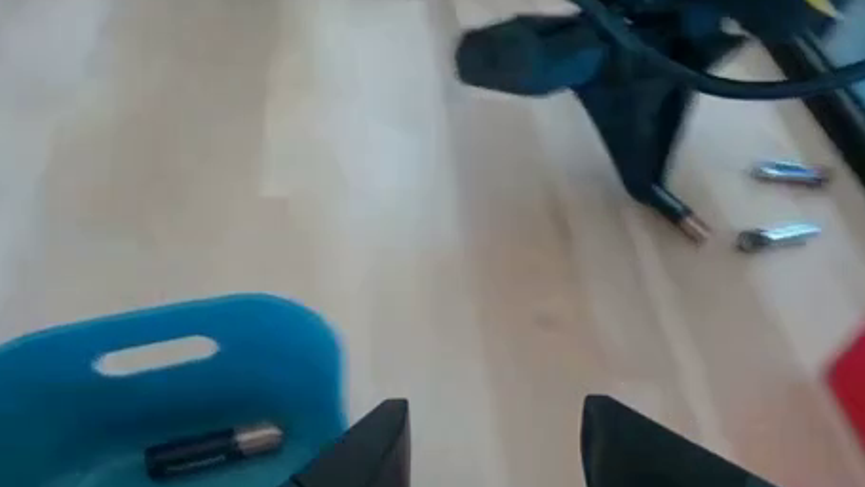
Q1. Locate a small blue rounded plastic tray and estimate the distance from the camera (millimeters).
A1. column 4, row 398, 169 mm

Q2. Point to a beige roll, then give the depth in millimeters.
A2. I don't see a beige roll.

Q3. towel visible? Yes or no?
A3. No.

